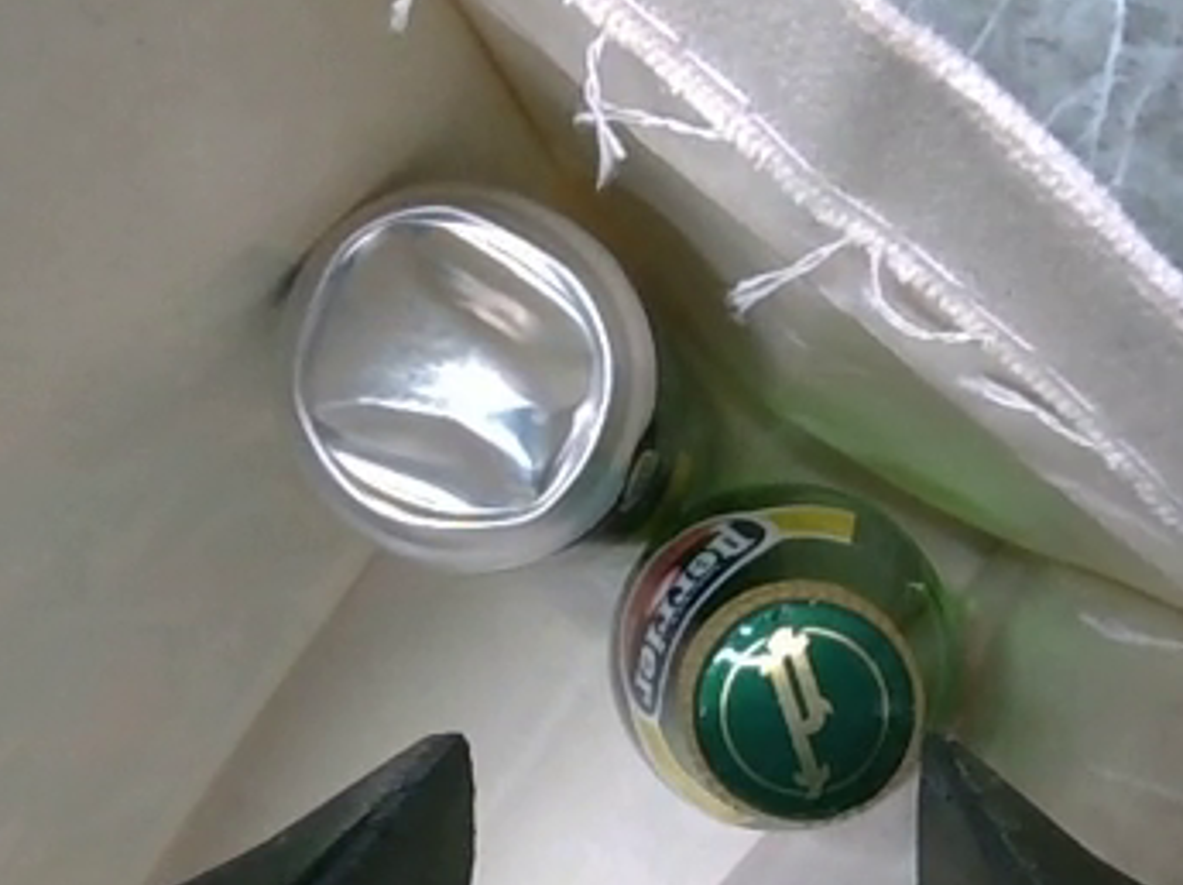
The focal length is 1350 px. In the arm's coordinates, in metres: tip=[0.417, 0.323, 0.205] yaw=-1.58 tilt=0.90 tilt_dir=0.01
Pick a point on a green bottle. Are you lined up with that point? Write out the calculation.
Green bottle: at (783, 653)
Spot straight below the gripper: (687, 769)
Error right in the image ≈ 0.011 m
Error up in the image ≈ 0.013 m
Image right, in the arm's axes = (cos(yaw), sin(yaw)) = (cos(-1.58), sin(-1.58)) = (-0.009, -1.000)
Image up, in the arm's axes = (-sin(yaw), cos(yaw)) = (1.000, -0.009)
Move = error right × image right + error up × image up = 0.011 × (-0.009, -1.000) + 0.013 × (1.000, -0.009) = (0.013, -0.011) m
Target = tip + move = (0.417, 0.323) + (0.013, -0.011) = (0.430, 0.312) m
Length of the move = √(0.013² + (-0.011)²) = 0.017 m
Lined up (within 0.02 m)? 0.017 < 0.02, so yes
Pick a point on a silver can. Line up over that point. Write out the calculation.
Silver can: at (478, 351)
Spot straight below the gripper: (687, 769)
Error right in the image ≈ -0.032 m
Error up in the image ≈ 0.055 m
Image right, in the arm's axes = (cos(yaw), sin(yaw)) = (cos(-1.58), sin(-1.58)) = (-0.009, -1.000)
Image up, in the arm's axes = (-sin(yaw), cos(yaw)) = (1.000, -0.009)
Move = error right × image right + error up × image up = -0.032 × (-0.009, -1.000) + 0.055 × (1.000, -0.009) = (0.055, 0.032) m
Target = tip + move = (0.417, 0.323) + (0.055, 0.032) = (0.472, 0.355) m
Length of the move = √(0.055² + 0.032²) = 0.064 m
Lined up to begin with (within 0.02 m)? 0.064 ≥ 0.02, so no
